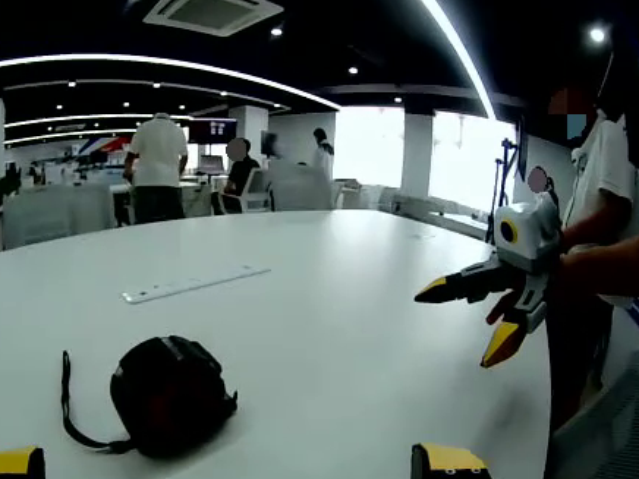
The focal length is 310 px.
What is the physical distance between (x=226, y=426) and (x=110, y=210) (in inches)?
42.21

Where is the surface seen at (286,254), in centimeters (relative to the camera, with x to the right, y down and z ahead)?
(-8.0, 3.6, 75.4)

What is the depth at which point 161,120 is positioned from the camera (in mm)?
2509

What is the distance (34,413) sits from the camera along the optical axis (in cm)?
15.6

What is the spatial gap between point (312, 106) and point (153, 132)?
5.011m

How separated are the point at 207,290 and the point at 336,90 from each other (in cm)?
649.2

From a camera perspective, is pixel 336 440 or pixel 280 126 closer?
pixel 336 440

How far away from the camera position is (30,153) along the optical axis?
4122mm

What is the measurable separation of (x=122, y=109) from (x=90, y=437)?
23.352 feet

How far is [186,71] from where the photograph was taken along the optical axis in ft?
15.343

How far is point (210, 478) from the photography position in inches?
6.43

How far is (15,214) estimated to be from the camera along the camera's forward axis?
2.315 ft

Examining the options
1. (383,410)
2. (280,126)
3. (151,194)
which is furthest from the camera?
(280,126)

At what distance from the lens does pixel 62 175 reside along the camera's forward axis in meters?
3.735

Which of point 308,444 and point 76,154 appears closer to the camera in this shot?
point 308,444

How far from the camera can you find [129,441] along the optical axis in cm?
16.9

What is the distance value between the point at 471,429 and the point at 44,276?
75.6 centimetres

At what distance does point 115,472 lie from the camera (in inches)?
5.50

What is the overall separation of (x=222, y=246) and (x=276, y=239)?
0.185 m

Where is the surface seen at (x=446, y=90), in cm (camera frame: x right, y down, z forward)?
(239.3, -271.0, 479.4)

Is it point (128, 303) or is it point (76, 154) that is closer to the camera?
point (128, 303)

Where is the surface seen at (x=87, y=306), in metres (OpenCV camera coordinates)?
(-0.346, 0.091, 0.364)

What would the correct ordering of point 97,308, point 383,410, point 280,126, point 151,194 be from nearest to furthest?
1. point 383,410
2. point 97,308
3. point 151,194
4. point 280,126
